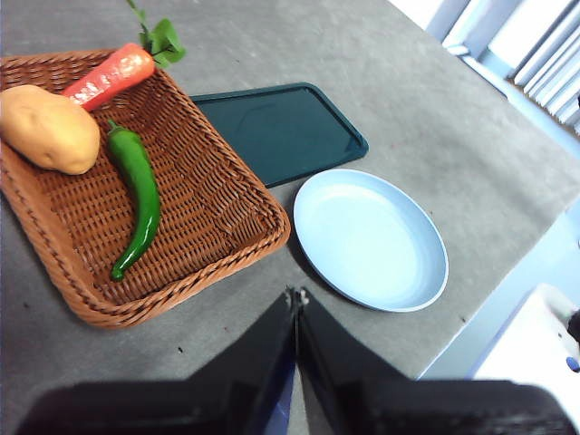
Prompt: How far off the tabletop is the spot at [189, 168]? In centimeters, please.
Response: 2.1 cm

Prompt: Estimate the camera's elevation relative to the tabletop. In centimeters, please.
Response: 35.0 cm

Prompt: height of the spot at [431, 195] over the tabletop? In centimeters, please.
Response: 0.0 cm

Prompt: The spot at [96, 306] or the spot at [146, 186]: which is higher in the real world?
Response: The spot at [96, 306]

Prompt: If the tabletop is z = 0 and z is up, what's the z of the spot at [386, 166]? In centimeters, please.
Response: 0.0 cm

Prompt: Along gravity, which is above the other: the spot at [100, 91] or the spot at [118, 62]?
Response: The spot at [118, 62]

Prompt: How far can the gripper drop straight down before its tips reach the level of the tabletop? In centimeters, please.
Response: 23.8 cm

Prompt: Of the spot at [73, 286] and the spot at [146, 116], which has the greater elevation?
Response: The spot at [73, 286]

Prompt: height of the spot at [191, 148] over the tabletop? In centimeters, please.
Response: 3.8 cm

